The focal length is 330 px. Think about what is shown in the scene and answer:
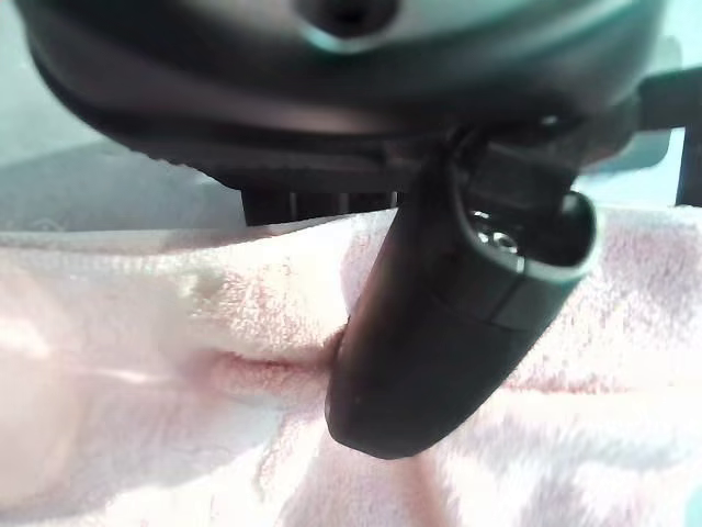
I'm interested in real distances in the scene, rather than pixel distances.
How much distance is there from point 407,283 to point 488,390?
0.027 metres

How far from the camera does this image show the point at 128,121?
0.052m

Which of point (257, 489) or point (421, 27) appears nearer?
point (421, 27)

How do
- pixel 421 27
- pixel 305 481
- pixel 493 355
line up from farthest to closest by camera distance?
pixel 305 481, pixel 493 355, pixel 421 27

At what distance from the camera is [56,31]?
0.043 metres

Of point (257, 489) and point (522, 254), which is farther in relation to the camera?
point (257, 489)

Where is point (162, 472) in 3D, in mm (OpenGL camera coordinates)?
(-62, -64, -107)

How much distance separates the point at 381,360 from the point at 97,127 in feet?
0.214

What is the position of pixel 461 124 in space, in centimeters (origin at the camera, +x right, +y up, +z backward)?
(1.6, 2.2, -4.9)

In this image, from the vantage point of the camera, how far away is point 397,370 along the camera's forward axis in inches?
2.57

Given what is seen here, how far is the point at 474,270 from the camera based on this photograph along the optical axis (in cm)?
5.3

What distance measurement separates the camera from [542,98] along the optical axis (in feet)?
0.147

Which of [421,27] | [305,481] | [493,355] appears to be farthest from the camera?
[305,481]

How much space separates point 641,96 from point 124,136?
17.6cm

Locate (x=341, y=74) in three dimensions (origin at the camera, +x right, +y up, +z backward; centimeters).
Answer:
(-0.1, 2.6, -4.2)

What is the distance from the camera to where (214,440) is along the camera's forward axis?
10.5 centimetres

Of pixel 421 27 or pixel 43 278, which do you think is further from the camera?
pixel 43 278

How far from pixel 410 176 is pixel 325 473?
9.2 centimetres

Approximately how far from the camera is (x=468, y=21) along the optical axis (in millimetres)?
38

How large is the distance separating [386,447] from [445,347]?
32 mm

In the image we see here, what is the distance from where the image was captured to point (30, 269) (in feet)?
0.355

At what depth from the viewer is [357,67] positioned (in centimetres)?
4.2

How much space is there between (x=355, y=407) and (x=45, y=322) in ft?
0.387
